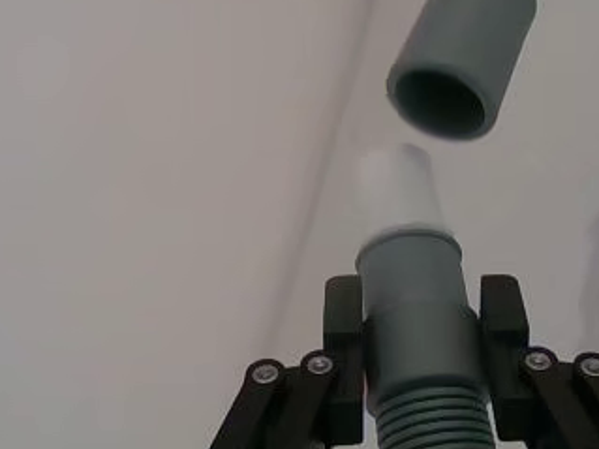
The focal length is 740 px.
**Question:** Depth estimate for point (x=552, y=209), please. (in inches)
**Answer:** About 14.0 in.

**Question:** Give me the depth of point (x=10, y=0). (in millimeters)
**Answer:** It's about 496 mm away.

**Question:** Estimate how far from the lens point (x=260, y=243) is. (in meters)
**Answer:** It's about 0.552 m away.

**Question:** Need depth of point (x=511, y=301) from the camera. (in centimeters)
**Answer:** Maybe 15.2 cm.

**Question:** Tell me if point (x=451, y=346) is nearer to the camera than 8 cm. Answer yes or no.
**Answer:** no

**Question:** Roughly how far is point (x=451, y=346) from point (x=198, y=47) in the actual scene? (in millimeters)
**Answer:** Close to 459 mm.

